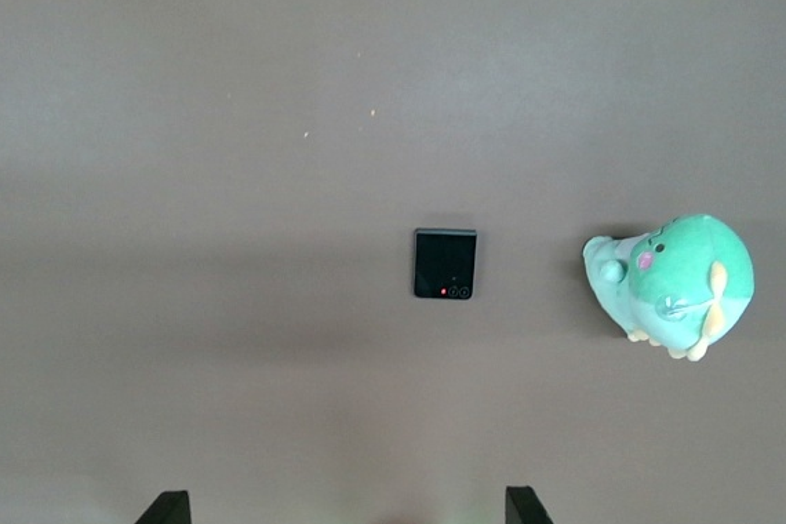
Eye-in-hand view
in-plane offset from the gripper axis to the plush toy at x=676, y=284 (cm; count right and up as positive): (27.0, 4.1)
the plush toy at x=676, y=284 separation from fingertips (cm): 41.0
